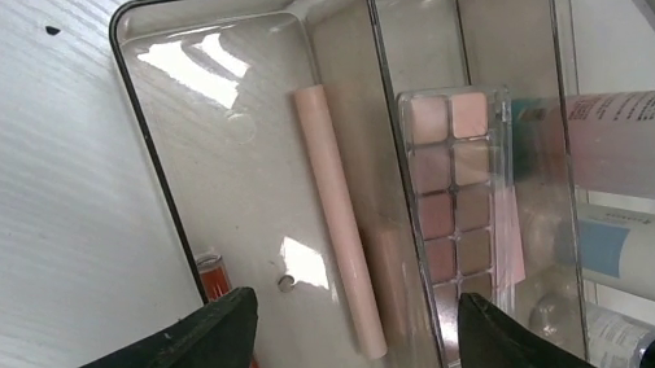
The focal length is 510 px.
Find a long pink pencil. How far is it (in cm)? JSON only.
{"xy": [310, 101], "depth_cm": 20.6}
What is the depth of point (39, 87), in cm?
17.5
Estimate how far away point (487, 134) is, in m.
0.22
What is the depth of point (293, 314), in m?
0.23
